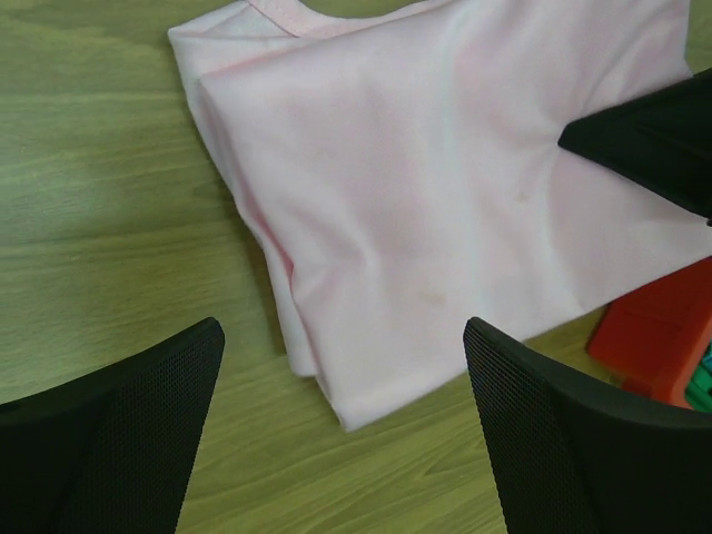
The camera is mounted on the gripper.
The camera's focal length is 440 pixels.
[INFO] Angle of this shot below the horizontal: 61°
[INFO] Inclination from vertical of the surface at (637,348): 11°
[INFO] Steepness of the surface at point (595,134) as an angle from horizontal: 74°
